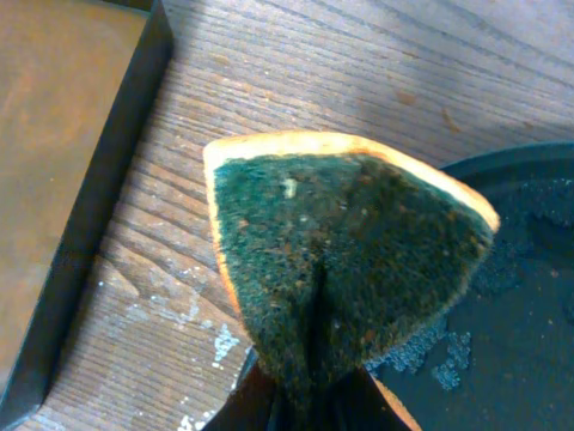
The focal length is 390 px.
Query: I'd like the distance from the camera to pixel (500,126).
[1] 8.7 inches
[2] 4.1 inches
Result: [1]
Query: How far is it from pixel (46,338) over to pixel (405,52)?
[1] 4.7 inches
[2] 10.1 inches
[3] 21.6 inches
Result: [2]
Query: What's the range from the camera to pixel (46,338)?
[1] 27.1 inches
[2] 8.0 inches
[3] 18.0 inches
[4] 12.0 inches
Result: [2]
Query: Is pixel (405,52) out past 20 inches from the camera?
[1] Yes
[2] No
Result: [2]
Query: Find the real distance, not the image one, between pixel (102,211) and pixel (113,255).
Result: 1.1 inches
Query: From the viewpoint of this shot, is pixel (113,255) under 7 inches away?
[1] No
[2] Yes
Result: [1]
